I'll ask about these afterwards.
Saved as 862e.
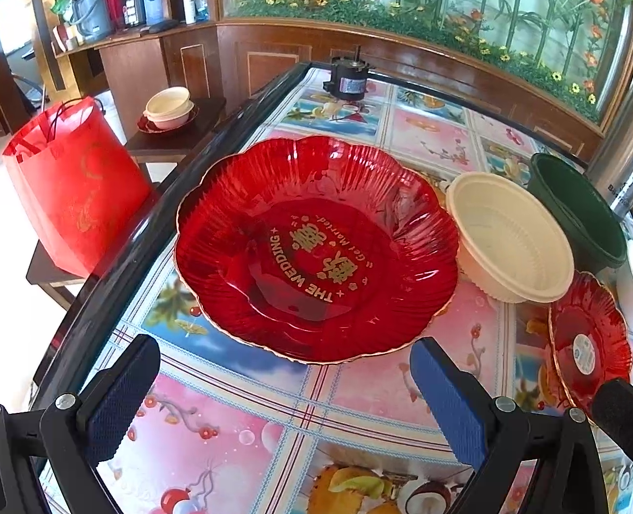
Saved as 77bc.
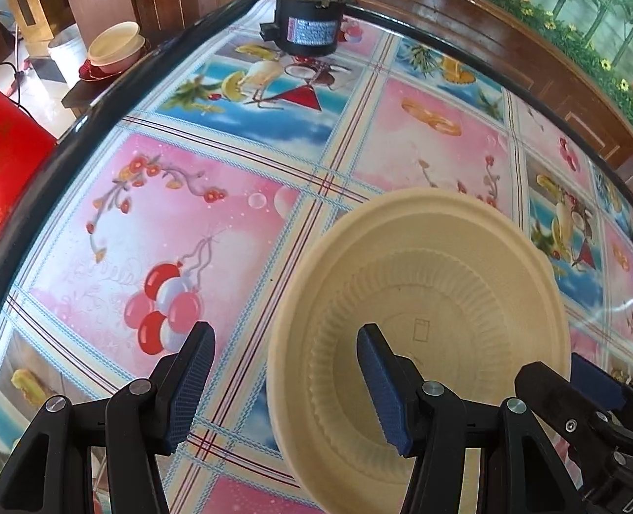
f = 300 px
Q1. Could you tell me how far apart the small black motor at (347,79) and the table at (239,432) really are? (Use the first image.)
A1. 44.3 centimeters

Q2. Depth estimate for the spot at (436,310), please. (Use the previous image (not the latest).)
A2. 16.6 centimeters

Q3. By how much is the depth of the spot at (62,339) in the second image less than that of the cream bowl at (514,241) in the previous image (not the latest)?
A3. 16.3 centimeters

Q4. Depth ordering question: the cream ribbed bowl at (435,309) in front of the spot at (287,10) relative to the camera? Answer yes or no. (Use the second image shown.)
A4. Yes

